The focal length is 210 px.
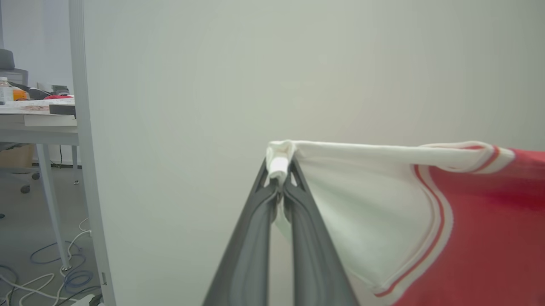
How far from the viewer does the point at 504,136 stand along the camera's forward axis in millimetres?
357

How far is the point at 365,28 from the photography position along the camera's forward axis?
32.5cm

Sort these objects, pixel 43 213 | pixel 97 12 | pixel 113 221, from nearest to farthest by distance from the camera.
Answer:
pixel 97 12
pixel 113 221
pixel 43 213

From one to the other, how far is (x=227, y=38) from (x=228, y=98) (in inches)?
3.76

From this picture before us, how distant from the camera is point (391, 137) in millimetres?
358

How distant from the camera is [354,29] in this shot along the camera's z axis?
326 mm

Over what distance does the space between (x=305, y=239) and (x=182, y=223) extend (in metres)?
0.397

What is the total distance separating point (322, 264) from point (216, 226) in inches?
14.92

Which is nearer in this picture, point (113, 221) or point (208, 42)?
point (208, 42)

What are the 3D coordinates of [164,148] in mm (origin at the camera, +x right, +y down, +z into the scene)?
(-191, 4, 368)

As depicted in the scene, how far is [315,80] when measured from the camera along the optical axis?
0.344 m

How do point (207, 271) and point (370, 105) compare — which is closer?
point (370, 105)

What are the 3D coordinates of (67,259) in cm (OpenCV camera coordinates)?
(-101.4, 56.6, 96.4)

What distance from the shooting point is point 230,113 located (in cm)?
35.6

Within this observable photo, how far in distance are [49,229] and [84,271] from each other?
57.2 centimetres

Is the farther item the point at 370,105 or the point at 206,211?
the point at 206,211

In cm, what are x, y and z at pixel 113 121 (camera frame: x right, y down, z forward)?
(-28.2, -4.3, 35.9)

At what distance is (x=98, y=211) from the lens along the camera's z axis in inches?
15.47

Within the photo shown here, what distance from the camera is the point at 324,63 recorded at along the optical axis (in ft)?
1.107

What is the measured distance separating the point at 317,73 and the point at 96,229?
20.58 inches

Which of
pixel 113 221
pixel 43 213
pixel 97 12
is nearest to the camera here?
pixel 97 12

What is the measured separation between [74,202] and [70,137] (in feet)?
5.481

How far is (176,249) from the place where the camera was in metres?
0.404
